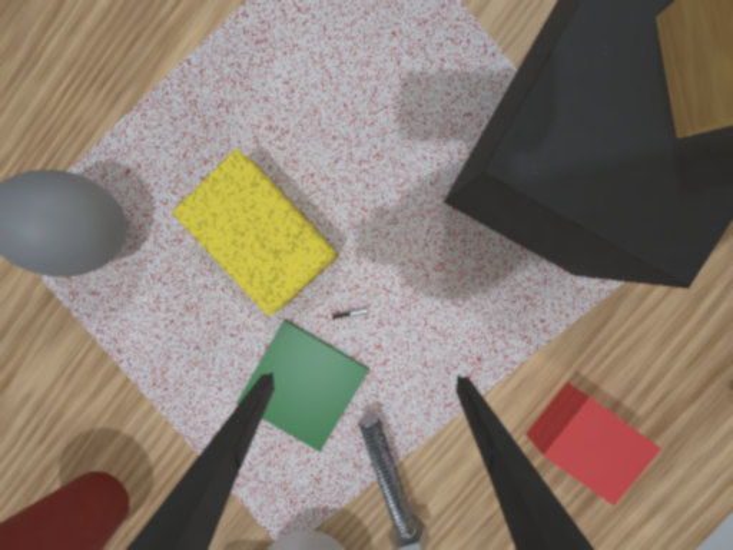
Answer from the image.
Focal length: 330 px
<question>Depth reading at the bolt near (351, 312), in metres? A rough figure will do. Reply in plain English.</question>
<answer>The depth is 0.24 m.</answer>
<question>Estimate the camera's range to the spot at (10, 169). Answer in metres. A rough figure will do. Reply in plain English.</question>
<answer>Depth: 0.24 m.</answer>
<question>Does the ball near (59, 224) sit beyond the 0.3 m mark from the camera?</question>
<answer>nope</answer>
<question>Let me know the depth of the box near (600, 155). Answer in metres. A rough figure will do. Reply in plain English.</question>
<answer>Looks like 0.15 m.</answer>
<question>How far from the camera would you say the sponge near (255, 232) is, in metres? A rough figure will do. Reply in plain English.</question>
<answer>Looks like 0.21 m.</answer>
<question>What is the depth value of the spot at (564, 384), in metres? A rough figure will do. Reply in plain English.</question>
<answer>Close to 0.24 m.</answer>
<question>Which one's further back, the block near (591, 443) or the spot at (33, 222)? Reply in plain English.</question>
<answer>The block near (591, 443) is more distant.</answer>
